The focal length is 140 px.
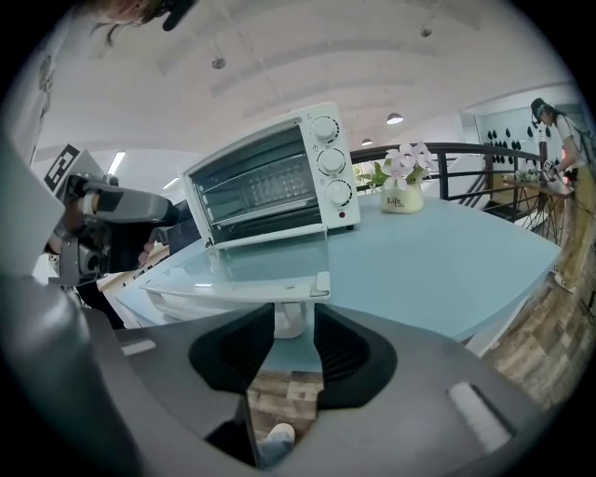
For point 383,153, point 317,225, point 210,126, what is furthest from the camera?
point 210,126

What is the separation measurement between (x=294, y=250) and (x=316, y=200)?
0.381 ft

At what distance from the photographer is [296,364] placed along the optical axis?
0.094 metres

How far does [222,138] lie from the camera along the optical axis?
285.2cm

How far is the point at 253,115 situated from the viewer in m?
3.565

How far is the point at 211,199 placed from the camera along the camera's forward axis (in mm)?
385

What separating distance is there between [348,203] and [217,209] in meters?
0.381

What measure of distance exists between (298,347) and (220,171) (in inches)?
17.08

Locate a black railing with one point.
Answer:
[484,154]

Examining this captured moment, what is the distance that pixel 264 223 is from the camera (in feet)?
1.271

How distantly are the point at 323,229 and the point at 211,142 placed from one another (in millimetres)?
3694

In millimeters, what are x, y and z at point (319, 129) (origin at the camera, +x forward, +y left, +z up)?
(218, -41, 192)

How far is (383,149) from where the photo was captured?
2.332 ft

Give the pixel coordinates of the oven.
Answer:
(270, 177)

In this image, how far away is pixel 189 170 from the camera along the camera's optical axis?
29.9cm

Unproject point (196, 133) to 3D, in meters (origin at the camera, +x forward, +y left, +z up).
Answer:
(2.108, 2.035, 2.075)

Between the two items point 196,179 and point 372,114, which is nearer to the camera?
point 196,179

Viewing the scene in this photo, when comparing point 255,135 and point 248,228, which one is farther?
point 248,228

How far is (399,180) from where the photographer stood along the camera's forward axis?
10.22 inches

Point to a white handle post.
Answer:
(287, 317)
